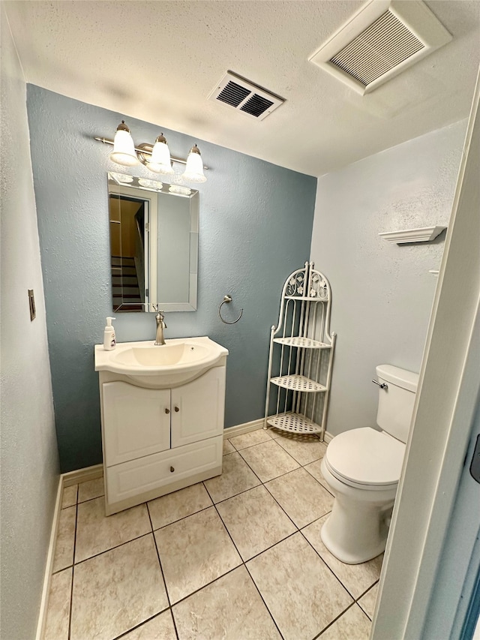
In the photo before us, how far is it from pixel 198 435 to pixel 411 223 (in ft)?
5.82

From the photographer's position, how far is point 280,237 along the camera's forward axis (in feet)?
6.63

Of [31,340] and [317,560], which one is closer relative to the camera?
[31,340]

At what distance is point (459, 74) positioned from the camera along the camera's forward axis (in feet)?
3.39

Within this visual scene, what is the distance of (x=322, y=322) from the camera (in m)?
2.11

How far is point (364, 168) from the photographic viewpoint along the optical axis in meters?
1.75

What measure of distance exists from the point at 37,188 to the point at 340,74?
1.46m

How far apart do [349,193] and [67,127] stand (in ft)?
5.69

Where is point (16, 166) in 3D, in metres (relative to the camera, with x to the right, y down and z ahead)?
(-0.78, -0.53, 0.91)

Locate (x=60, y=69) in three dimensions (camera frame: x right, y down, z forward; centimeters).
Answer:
(-76, -106, 111)

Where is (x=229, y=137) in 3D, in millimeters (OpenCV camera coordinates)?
(-66, -1112, 1590)

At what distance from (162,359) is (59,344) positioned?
0.56 metres

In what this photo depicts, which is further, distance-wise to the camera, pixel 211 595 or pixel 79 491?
pixel 79 491

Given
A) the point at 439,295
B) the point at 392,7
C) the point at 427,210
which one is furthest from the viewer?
the point at 427,210

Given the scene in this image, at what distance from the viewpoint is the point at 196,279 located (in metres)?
1.74

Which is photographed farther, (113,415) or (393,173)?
(393,173)

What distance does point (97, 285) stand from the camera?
1.48 metres

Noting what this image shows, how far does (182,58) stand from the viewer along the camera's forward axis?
3.40 ft

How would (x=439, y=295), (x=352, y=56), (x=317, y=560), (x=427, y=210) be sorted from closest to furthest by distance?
1. (x=439, y=295)
2. (x=352, y=56)
3. (x=317, y=560)
4. (x=427, y=210)

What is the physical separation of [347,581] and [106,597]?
3.34 ft

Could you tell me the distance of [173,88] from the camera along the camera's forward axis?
1.20 metres

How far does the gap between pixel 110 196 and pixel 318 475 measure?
2149 millimetres

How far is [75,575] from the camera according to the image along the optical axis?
1.11m
